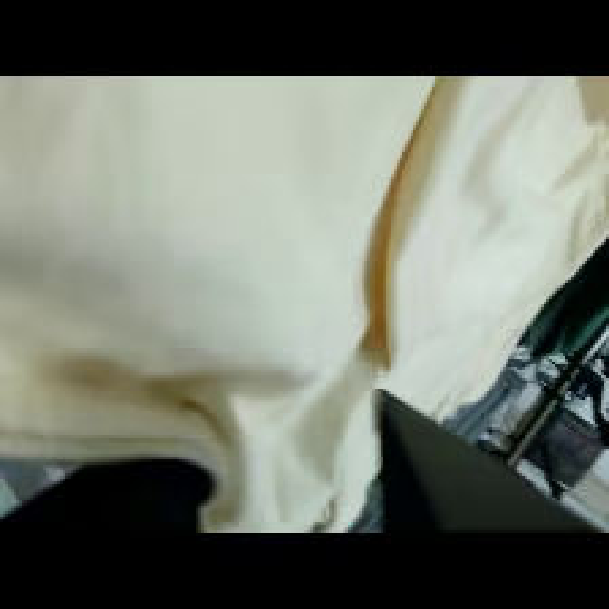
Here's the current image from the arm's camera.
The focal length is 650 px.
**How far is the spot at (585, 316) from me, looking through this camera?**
~32.7 inches

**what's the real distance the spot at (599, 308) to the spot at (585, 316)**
~0.8 inches

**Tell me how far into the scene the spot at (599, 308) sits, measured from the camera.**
~32.8 inches

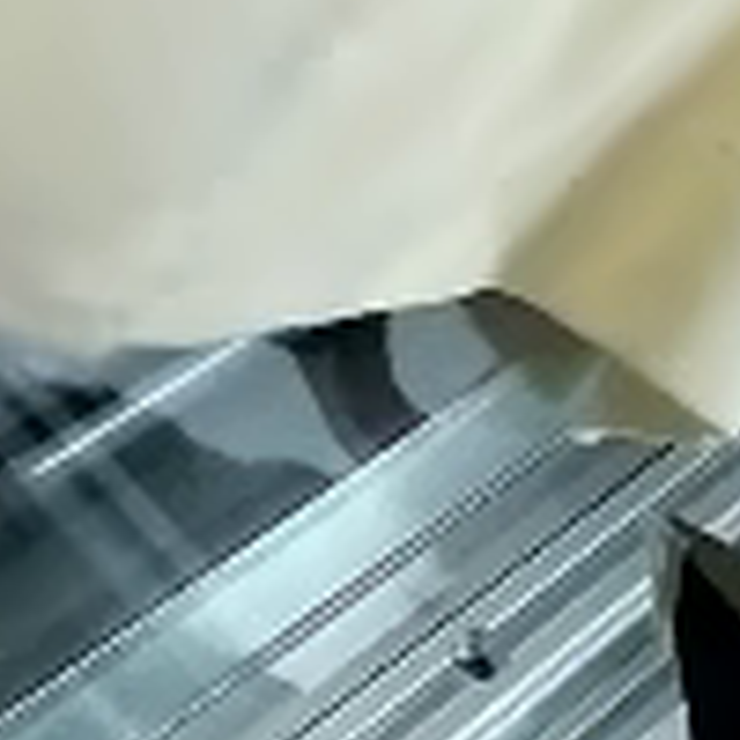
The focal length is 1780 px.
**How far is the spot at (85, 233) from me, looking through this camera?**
~7.2 inches

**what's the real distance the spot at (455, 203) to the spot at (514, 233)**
~0.7 inches

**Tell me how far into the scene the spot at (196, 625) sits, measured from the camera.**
~11.1 inches

